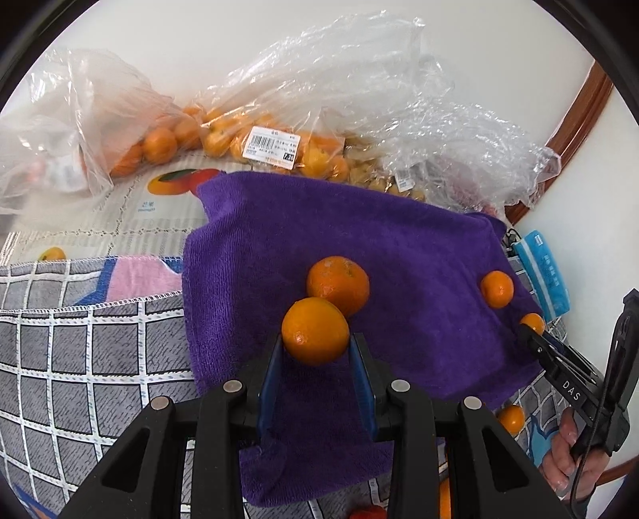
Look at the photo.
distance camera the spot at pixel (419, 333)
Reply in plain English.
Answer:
Approximately 7.1 inches.
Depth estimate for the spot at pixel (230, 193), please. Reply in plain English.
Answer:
Roughly 6.1 inches.
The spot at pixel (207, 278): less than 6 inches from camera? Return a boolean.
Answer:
True
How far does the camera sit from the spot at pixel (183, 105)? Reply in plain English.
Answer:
8.4 inches.
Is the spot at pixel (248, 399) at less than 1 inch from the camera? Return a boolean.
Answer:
False
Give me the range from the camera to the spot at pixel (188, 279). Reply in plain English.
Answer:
Roughly 4.6 inches from the viewpoint.
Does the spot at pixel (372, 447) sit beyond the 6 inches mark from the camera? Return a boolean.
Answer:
False
